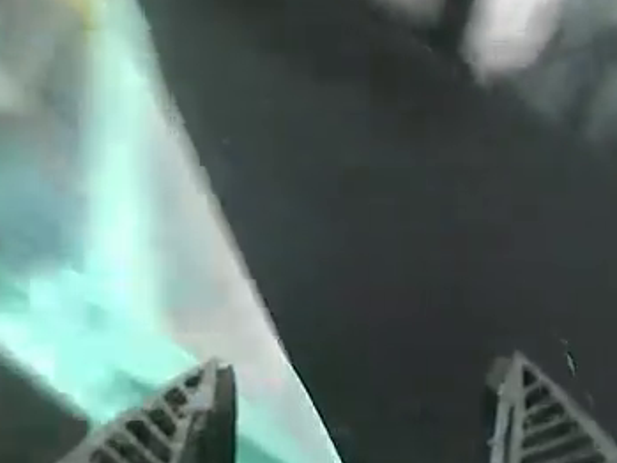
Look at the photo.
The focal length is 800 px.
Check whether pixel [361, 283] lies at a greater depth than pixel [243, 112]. no
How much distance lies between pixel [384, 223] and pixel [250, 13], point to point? approx. 17.8 cm
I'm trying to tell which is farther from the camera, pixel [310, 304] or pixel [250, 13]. pixel [250, 13]
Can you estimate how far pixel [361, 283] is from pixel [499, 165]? approx. 12.5 cm
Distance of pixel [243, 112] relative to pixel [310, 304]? approx. 13.1 cm
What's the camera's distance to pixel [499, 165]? approx. 45.3 cm
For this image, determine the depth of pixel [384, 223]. approx. 40.9 cm
